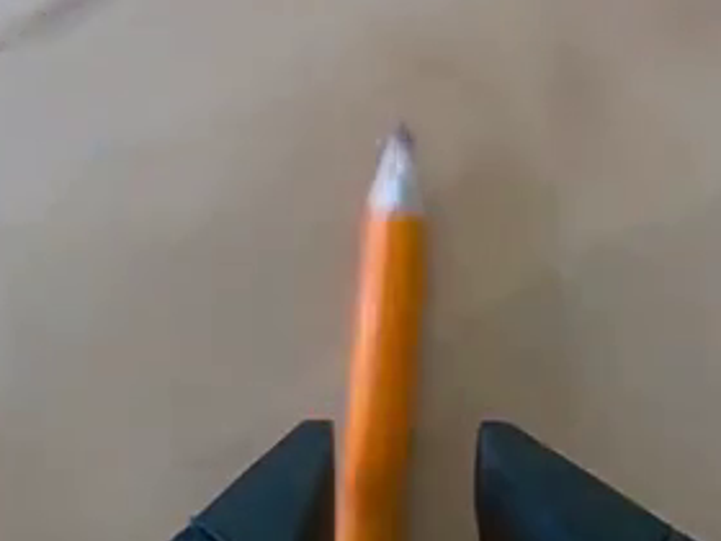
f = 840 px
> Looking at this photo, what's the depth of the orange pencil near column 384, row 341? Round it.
11 centimeters
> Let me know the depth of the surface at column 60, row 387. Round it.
12 centimeters
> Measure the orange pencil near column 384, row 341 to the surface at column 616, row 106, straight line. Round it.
5 centimeters
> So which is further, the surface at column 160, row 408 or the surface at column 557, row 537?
the surface at column 160, row 408
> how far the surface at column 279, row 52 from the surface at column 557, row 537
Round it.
8 centimeters
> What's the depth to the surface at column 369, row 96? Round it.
12 centimeters
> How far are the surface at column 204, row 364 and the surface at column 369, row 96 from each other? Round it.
5 centimeters
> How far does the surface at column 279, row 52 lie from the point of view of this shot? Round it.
12 centimeters
